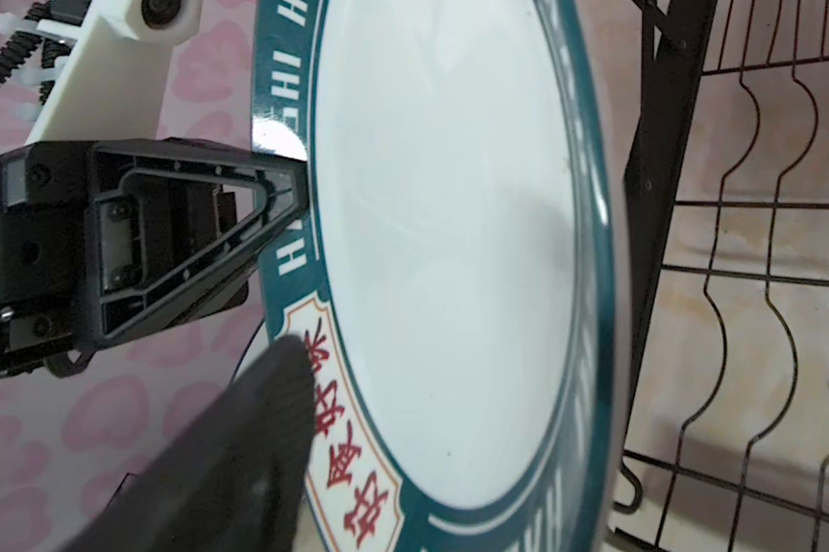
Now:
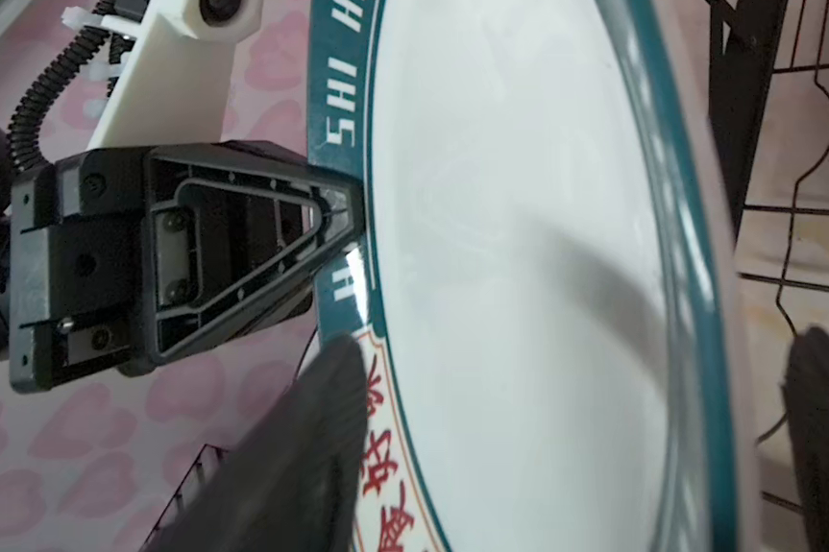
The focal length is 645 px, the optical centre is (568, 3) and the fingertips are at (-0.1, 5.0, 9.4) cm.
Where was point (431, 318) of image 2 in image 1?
[369, 287]
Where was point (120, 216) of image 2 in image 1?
[63, 206]
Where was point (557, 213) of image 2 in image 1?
[484, 195]
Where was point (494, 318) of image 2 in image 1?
[427, 299]
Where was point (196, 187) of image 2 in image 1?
[141, 177]
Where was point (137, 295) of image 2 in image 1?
[80, 282]
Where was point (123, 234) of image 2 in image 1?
[66, 224]
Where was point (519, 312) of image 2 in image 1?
[449, 290]
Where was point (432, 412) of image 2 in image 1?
[376, 361]
